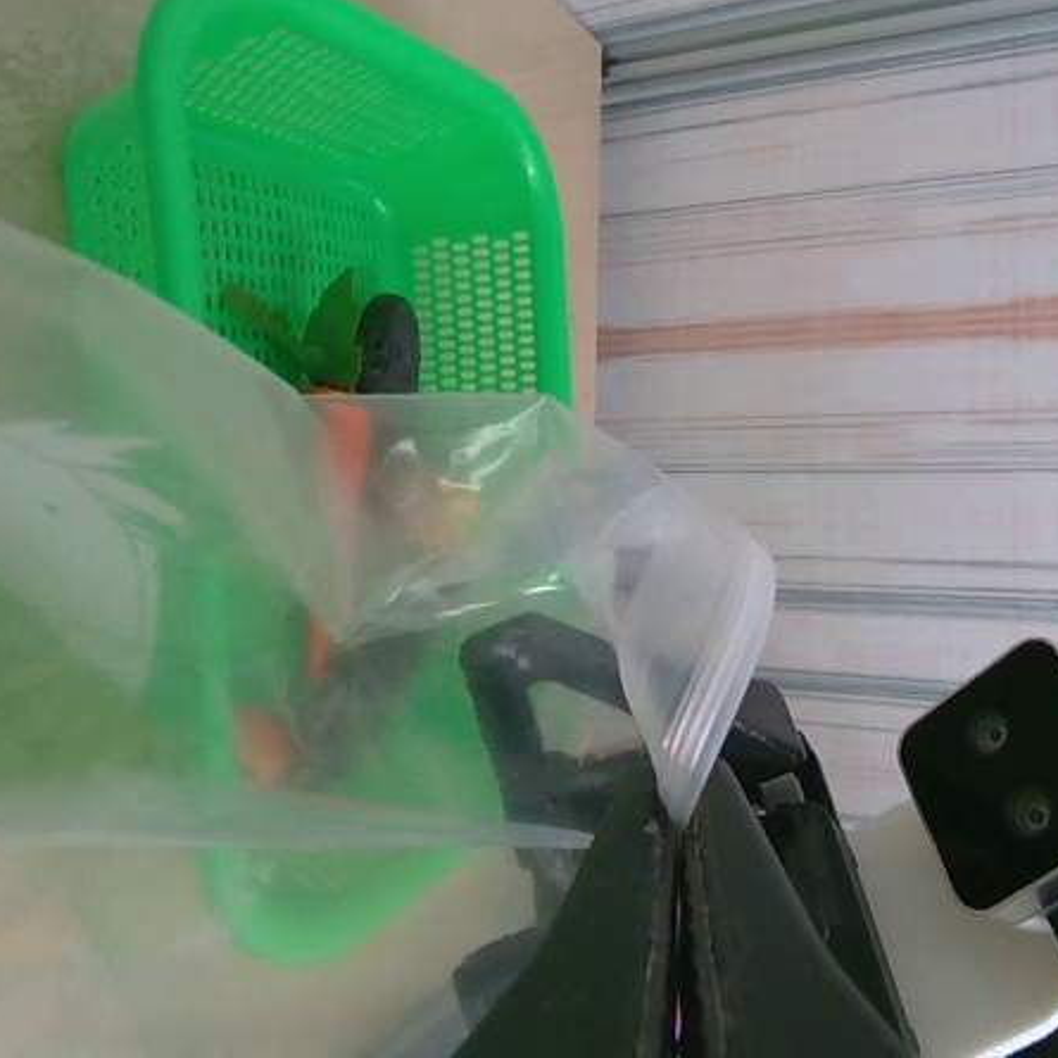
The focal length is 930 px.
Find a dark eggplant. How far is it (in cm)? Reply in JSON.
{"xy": [386, 345], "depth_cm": 48.5}
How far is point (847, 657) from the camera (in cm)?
76.9
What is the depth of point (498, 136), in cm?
48.3
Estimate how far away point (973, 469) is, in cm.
73.8
